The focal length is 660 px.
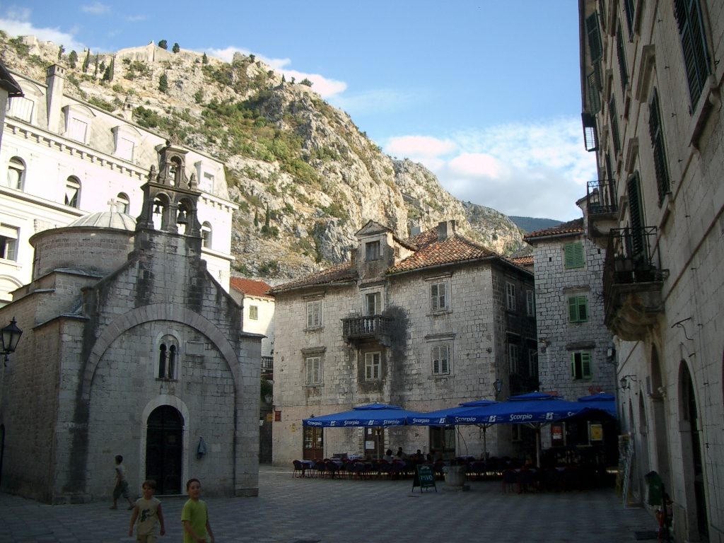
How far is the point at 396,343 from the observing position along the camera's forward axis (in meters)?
37.6

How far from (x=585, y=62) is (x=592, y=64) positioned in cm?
143

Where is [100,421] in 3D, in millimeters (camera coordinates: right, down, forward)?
(-8251, 4710, 20797)

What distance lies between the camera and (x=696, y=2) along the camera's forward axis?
7.63 metres

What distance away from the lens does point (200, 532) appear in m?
9.09

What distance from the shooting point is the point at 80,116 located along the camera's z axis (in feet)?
126

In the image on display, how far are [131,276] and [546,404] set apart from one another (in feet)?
51.1

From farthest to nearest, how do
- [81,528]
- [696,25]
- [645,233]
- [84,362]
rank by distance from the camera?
[84,362] > [81,528] > [645,233] > [696,25]

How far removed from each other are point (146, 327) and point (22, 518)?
7.27 meters

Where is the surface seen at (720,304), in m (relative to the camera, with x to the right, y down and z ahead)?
(4.32, 0.40, 7.95)

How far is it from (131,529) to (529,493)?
56.8 ft

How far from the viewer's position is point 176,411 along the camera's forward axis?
22641mm

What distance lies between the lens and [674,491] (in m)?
12.8

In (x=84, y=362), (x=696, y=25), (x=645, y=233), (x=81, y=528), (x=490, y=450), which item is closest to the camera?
(x=696, y=25)

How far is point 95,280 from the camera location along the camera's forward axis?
76.0ft

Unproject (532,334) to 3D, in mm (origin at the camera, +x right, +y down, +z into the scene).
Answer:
(9876, 3660, 38188)

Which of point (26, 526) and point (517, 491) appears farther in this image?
point (517, 491)

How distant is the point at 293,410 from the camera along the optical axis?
40.4 m

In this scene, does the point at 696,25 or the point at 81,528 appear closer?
the point at 696,25

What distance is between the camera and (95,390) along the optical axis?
2091 centimetres

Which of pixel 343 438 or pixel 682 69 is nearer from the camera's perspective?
pixel 682 69

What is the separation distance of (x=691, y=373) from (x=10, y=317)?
23.9 m

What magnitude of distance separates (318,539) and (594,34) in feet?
59.2
